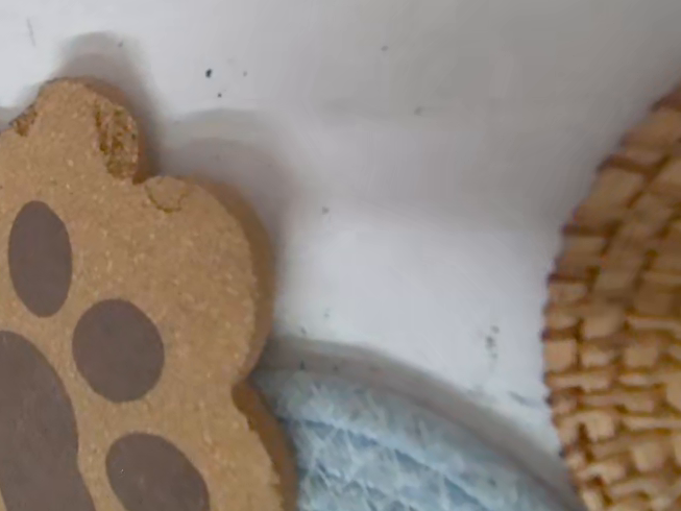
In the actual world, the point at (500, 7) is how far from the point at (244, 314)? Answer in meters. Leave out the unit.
0.066
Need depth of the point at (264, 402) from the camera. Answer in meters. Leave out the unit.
0.149
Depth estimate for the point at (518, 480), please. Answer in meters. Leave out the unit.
0.139
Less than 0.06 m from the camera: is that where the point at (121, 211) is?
no
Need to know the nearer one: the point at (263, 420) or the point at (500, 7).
point at (500, 7)
